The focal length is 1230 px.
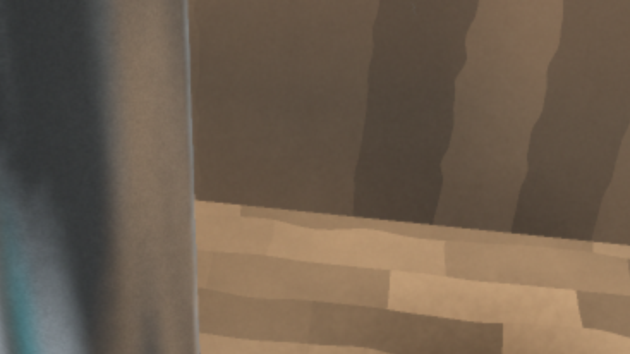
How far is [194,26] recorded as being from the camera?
85.4cm

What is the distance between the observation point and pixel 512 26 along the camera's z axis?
33.02 inches

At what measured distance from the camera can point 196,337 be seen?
1.202 feet

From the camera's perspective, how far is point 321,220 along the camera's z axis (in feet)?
2.545

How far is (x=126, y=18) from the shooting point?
0.265 metres
